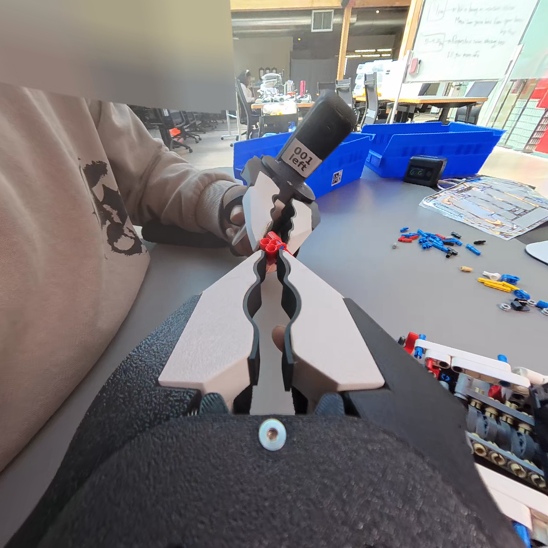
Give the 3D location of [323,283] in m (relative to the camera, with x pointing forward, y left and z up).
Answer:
(0.104, -0.022, -0.004)

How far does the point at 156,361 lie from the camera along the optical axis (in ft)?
0.226

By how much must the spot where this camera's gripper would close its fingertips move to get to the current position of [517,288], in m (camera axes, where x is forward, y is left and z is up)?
(0.114, -0.283, -0.032)

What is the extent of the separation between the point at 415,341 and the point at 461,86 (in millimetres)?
4425

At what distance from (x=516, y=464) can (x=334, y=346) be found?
13.9 centimetres

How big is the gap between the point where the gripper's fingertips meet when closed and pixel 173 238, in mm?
280

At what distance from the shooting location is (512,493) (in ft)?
0.348

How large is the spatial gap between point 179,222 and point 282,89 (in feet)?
16.448

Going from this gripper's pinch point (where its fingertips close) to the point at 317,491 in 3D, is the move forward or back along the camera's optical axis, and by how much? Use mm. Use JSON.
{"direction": "back", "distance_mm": 111}

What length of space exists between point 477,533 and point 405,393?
0.085 feet

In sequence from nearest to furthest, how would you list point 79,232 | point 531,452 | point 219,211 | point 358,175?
point 531,452
point 79,232
point 219,211
point 358,175

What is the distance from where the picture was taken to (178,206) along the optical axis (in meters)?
0.364

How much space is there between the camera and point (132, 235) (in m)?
0.310

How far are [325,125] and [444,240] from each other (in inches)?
10.56

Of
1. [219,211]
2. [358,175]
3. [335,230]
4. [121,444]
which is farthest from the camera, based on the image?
[358,175]

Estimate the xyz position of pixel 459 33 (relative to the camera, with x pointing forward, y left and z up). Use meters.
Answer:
(2.068, -1.665, 2.166)

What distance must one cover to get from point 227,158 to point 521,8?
3333 mm

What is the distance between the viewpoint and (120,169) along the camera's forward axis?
32.9 centimetres

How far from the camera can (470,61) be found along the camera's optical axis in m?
2.160

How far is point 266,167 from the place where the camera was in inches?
9.23

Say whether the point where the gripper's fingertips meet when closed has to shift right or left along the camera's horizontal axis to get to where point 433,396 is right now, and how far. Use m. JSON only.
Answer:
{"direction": "right", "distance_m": 0.042}

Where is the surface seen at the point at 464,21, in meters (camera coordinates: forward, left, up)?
(2.023, -1.674, 2.224)

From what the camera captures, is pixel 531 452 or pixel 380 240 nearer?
pixel 531 452

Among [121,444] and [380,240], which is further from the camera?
[380,240]

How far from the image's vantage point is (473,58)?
7.043ft

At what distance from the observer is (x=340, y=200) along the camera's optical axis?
0.510 m

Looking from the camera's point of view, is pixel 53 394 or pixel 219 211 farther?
pixel 219 211
